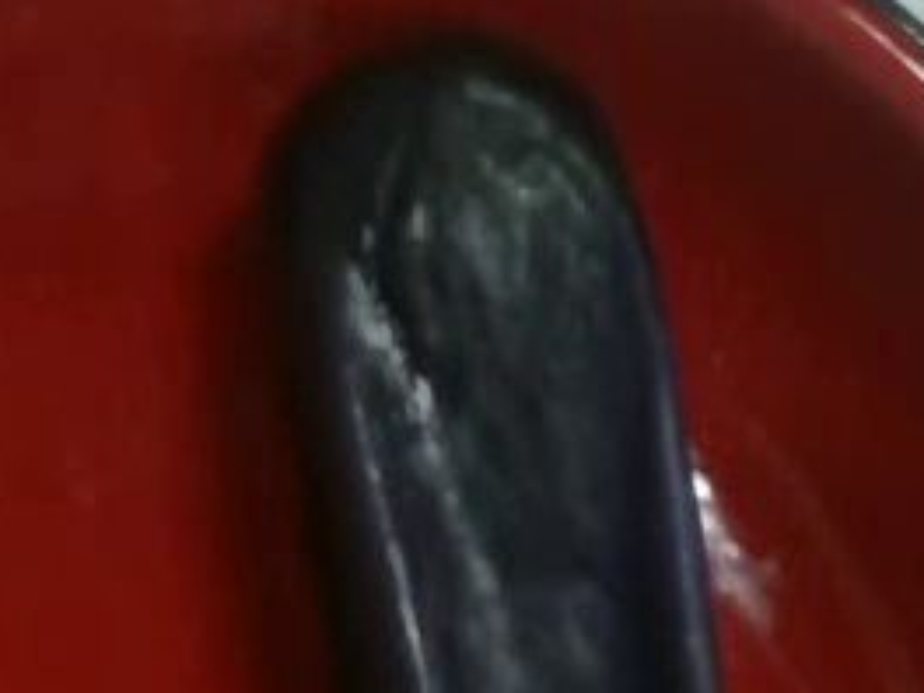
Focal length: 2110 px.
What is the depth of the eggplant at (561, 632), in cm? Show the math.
Actual span ≈ 3.9 cm
Edges: (340, 670), (709, 607)
Span in the image = √((709 − 340)² + (670 − 607)²) = 374 px
Distance from the camera = focal length × actual span / span in the image = 2110 × 3.9 / 374 = 22.0 cm
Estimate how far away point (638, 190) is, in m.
0.241
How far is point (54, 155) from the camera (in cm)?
24.6
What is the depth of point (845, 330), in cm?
23.8
